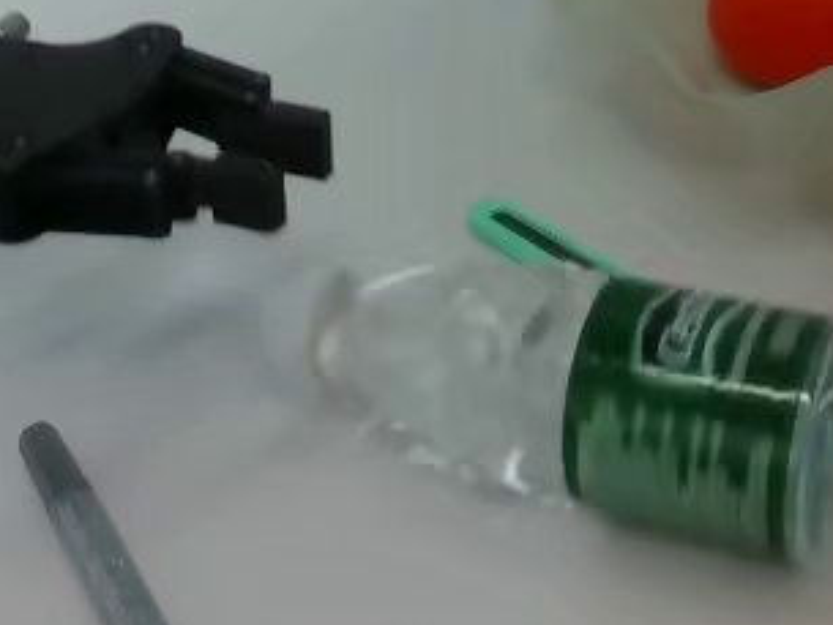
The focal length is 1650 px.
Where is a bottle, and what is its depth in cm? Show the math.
Pixel: (746, 427)
Opposite edges: (605, 511), (656, 285)
Span in pixels = sqrt((656 - 605)^2 + (511 - 285)^2) = 232 px
Actual span ≈ 5.9 cm
Distance = focal length * actual span / span in pixels = 1650 * 5.9 / 232 = 42.0 cm
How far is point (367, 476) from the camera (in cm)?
46.6
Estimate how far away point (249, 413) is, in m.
0.50
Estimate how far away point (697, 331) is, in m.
0.40
